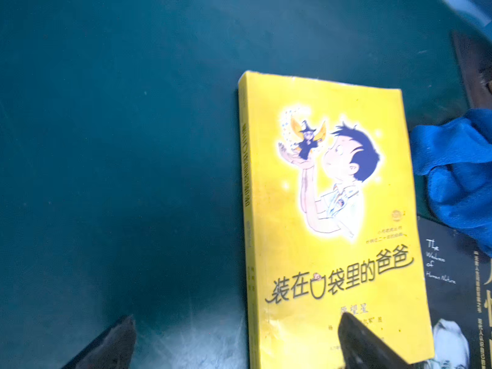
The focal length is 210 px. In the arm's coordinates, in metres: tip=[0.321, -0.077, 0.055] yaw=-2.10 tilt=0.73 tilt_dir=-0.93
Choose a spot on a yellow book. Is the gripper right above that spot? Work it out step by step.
Yellow book: pixel (327, 208)
Where the gripper would land: (216, 285)
Offset right in the picture: about 0.075 m
Offset up in the picture: about 0.048 m
Picture right, in the arm's axes = (cos(yaw), sin(yaw)) = (cos(-2.10), sin(-2.10)) = (-0.505, -0.863)
Picture up, in the arm's axes = (-sin(yaw), cos(yaw)) = (0.863, -0.505)
Move = offset right * picture right + offset up * picture up = 0.075 * (-0.505, -0.863) + 0.048 * (0.863, -0.505) = (0.004, -0.089) m
New position = tip + move = (0.321, -0.077) + (0.004, -0.089) = (0.325, -0.166) m
Length of the move = sqrt(0.004^2 + (-0.089)^2) = 0.089 m
Lined up (within 0.02 m)? 0.089 >= 0.02, so no
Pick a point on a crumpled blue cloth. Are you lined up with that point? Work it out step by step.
Crumpled blue cloth: pixel (474, 182)
Where the gripper would land: (216, 285)
Offset right in the picture: about 0.238 m
Offset up in the picture: about 0.074 m
Picture right, in the arm's axes = (cos(yaw), sin(yaw)) = (cos(-2.10), sin(-2.10)) = (-0.505, -0.863)
Picture up, in the arm's axes = (-sin(yaw), cos(yaw)) = (0.863, -0.505)
Move = offset right * picture right + offset up * picture up = 0.238 * (-0.505, -0.863) + 0.074 * (0.863, -0.505) = (-0.056, -0.243) m
New position = tip + move = (0.321, -0.077) + (-0.056, -0.243) = (0.265, -0.320) m
Length of the move = sqrt((-0.056)^2 + (-0.243)^2) = 0.249 m
Lined up (within 0.02 m)? 0.249 >= 0.02, so no
